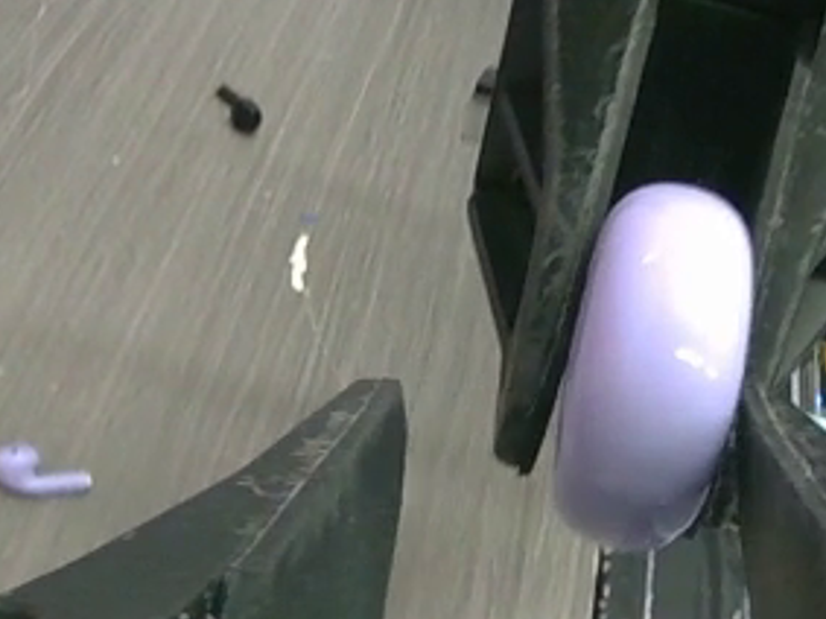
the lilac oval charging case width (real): 21 millimetres.
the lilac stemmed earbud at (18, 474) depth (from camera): 389 millimetres.
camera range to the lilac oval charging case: 138 millimetres.
